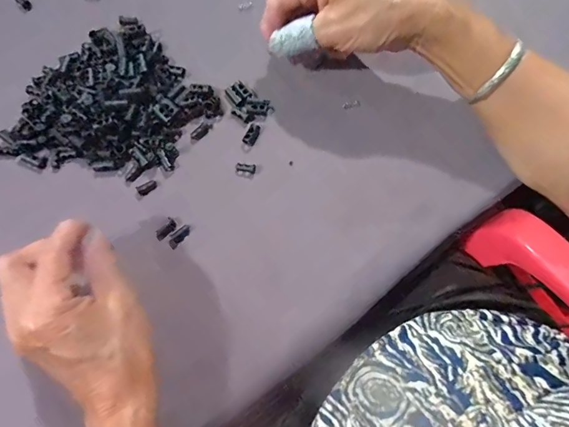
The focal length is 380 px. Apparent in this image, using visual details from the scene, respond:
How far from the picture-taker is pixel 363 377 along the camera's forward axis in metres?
0.299

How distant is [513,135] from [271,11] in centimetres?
21.0

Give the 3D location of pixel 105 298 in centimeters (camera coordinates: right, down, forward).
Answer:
(-11.4, 5.4, 24.4)

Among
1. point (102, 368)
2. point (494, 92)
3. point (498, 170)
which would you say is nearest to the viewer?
point (102, 368)

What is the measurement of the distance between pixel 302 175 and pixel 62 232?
0.598 ft

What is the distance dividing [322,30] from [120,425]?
298 mm

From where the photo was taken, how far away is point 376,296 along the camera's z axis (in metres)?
0.305

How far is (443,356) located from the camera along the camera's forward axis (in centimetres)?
28.9

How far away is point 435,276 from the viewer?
0.396 meters

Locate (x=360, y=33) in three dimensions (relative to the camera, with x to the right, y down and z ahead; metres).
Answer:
(0.054, -0.129, 0.274)

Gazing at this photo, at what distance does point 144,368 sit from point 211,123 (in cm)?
20.6

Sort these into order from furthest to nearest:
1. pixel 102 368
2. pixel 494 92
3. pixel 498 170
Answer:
pixel 498 170
pixel 494 92
pixel 102 368

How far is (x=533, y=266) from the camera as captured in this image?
0.350 metres

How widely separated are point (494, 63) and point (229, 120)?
213 millimetres

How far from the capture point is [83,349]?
22.3 cm

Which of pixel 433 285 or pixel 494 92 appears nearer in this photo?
pixel 494 92

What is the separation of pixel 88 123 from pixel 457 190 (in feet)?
1.033

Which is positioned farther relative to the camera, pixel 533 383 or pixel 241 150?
pixel 241 150

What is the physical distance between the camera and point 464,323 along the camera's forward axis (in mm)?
321

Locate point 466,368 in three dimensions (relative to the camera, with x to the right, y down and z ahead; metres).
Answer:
(0.133, 0.113, 0.279)

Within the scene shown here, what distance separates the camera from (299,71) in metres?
0.355
